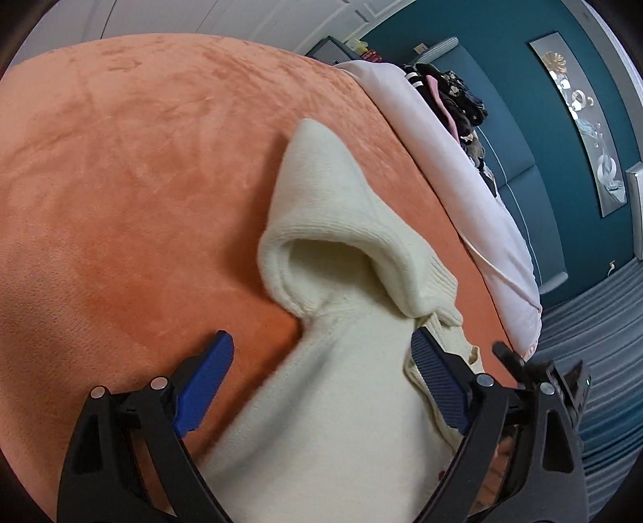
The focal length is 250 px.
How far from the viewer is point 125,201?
0.300ft

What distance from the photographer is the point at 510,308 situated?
855 mm

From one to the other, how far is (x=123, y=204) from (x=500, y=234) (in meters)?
0.927

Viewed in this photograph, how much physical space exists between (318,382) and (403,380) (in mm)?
101

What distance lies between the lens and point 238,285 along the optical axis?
0.413ft

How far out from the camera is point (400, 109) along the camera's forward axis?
21.94 inches

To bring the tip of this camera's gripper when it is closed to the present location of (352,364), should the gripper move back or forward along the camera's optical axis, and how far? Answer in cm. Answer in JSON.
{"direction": "forward", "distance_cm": 2.6}

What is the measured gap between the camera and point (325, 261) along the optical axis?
0.164m

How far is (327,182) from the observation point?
14.0 centimetres

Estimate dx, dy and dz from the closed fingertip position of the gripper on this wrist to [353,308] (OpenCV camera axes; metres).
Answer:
(0.023, -0.003, 0.042)

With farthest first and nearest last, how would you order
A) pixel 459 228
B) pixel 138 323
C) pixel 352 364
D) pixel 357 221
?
pixel 459 228, pixel 352 364, pixel 357 221, pixel 138 323

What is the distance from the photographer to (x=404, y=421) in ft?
0.575

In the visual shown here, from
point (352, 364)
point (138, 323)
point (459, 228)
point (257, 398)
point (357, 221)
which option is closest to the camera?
point (138, 323)

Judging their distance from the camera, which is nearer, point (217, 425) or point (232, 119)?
point (217, 425)

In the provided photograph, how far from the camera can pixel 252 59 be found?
224mm

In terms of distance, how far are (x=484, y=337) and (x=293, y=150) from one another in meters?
0.633

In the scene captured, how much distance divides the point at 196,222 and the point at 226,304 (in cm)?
4.7

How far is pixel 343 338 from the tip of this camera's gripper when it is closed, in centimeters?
3.3

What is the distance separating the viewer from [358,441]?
134mm

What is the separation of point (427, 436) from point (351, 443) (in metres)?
0.119

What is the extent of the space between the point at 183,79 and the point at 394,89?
24.13 inches

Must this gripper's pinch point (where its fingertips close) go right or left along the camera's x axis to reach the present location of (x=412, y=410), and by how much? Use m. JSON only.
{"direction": "right", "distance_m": 0.084}

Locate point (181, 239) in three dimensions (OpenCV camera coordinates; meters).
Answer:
(-0.070, -0.012, 0.110)

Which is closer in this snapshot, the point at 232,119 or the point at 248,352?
the point at 248,352

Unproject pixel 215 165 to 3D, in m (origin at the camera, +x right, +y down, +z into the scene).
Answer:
(-0.068, -0.063, 0.140)

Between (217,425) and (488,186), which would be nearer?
(217,425)

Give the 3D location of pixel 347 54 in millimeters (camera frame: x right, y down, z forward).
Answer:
(157, -1226, 1064)
